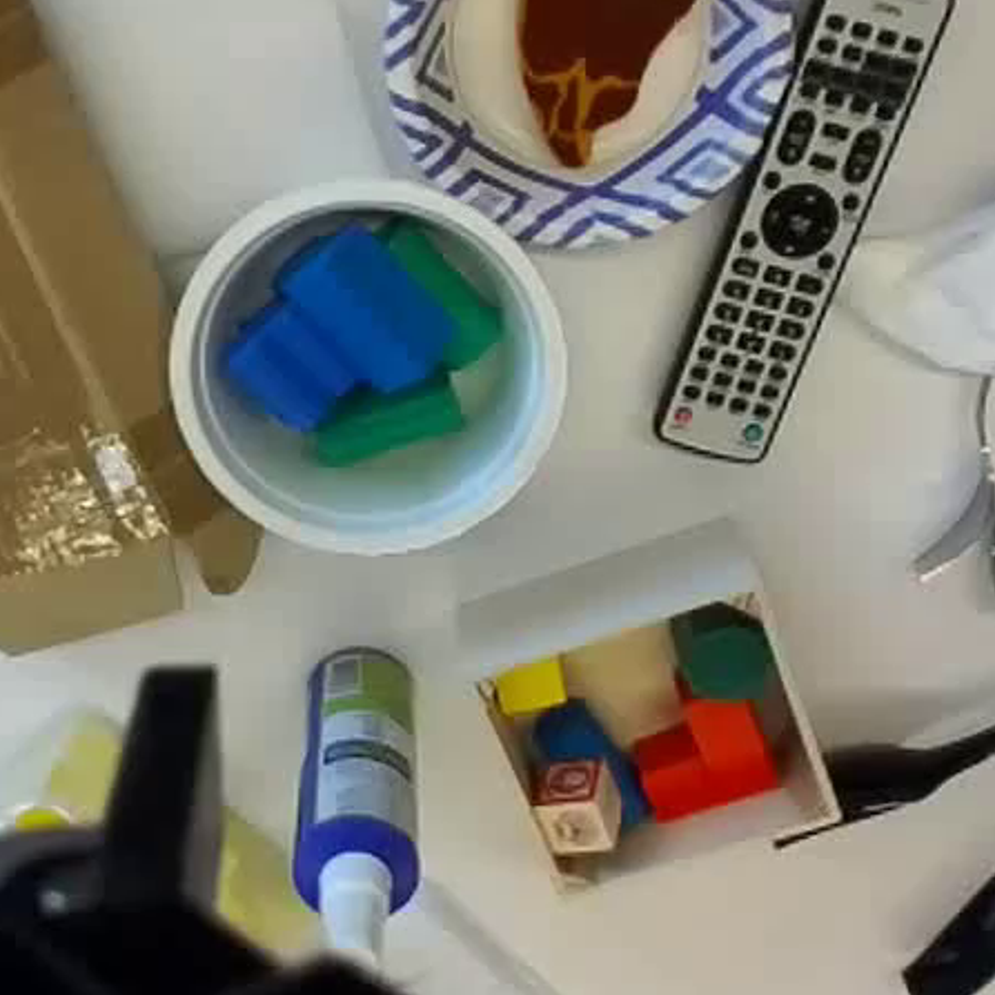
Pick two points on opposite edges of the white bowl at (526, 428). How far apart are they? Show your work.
Real span ≈ 15.6 cm
Edge pixels: (170, 368), (566, 368)
Span in pixels = 566 - 170 = 396 px
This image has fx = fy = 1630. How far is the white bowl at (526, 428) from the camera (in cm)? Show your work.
Distance from the camera = focal length · real span / span in pixels = 1630 · 15.6 / 396 = 64.2 cm
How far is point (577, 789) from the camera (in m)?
0.740
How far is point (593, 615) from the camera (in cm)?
71.0
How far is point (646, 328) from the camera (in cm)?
69.3
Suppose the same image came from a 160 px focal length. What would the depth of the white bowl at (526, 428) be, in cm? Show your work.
Distance from the camera = focal length · real span / span in pixels = 160 · 15.6 / 396 = 6.3 cm
